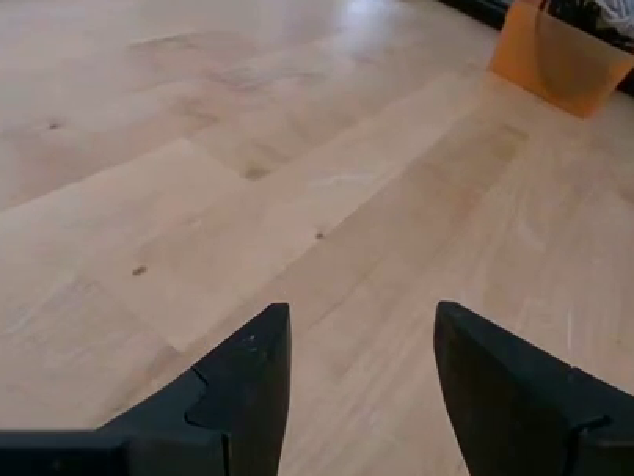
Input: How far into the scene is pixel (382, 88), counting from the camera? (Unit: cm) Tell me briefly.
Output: Roughly 40.3 centimetres from the viewpoint.
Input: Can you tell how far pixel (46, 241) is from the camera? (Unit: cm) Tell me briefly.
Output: That's 19.2 centimetres.
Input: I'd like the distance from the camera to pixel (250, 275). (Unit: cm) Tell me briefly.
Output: It's roughly 21.1 centimetres from the lens.
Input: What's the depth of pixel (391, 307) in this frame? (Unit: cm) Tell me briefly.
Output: Approximately 22.3 centimetres.
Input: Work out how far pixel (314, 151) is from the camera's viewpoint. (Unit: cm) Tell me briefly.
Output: 30.2 centimetres or so.
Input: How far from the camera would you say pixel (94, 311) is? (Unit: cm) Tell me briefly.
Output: Its depth is about 17.6 centimetres.
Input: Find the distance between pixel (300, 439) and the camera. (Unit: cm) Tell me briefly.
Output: Estimated at 16.4 centimetres.
